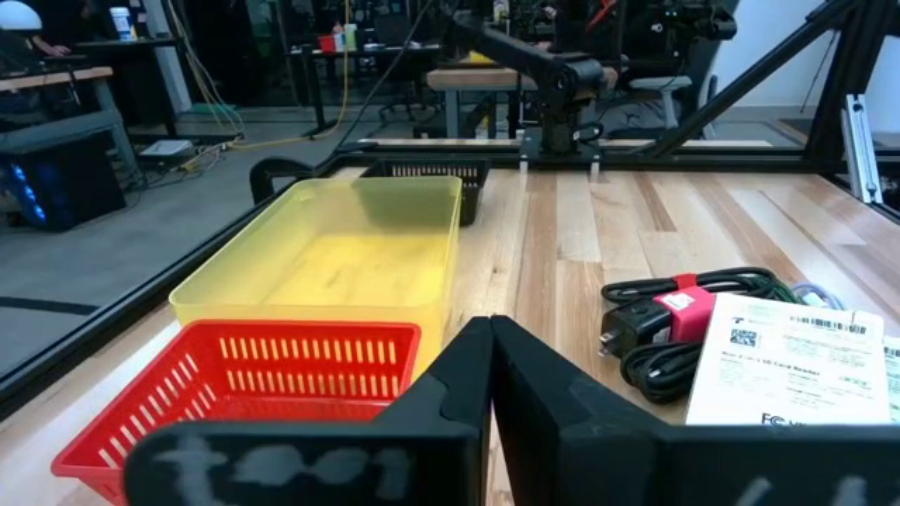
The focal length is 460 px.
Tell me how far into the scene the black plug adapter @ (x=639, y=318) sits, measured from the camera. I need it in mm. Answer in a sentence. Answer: Looking through the camera, the black plug adapter @ (x=639, y=318) is about 313 mm away.
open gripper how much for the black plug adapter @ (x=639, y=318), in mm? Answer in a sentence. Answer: The true width of the black plug adapter @ (x=639, y=318) is 32 mm.
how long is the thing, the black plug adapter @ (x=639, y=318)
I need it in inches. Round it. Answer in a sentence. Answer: The estimated length of the black plug adapter @ (x=639, y=318) is 2 in.
